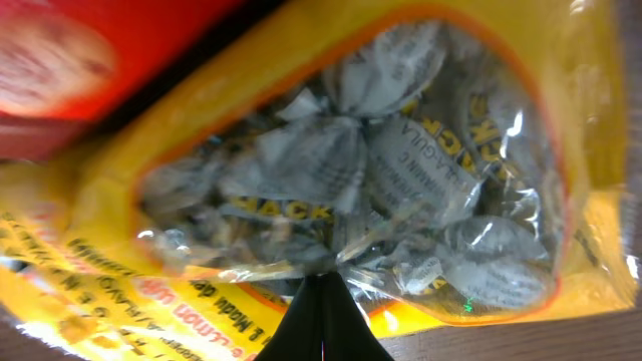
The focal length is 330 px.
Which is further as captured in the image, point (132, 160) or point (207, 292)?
point (207, 292)

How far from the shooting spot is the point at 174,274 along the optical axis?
0.077 metres

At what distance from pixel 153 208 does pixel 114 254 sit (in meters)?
0.016

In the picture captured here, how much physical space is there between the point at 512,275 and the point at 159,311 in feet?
0.287

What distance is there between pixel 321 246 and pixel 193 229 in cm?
2.9

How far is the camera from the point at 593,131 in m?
0.061

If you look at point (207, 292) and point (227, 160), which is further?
point (207, 292)

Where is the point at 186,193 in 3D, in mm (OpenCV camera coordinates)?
(-27, 3, 66)

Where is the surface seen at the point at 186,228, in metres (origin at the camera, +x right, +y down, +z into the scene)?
(-0.029, 0.011, 0.070)

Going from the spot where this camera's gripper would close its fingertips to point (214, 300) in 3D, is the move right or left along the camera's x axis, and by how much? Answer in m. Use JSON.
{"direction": "left", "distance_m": 0.027}

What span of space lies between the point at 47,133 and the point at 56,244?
0.024m

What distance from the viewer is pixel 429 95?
62 mm

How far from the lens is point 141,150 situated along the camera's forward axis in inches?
2.39

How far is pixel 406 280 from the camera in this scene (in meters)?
0.078

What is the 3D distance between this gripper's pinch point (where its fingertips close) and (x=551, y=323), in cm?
8.0

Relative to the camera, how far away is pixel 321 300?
7.5cm

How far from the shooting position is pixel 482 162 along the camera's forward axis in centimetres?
6.4

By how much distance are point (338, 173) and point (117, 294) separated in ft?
0.217

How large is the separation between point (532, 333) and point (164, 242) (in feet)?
0.396

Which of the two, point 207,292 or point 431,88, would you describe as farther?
point 207,292

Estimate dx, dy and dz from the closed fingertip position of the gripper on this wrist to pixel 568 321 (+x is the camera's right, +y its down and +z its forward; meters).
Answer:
(0.083, 0.012, 0.012)

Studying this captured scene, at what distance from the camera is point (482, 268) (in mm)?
72

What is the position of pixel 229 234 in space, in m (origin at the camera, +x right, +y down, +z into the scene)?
(-0.020, 0.012, 0.072)

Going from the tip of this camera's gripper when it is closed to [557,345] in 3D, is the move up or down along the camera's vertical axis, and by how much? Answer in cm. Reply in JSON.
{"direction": "down", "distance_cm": 2.3}

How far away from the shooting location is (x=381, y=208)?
0.227ft
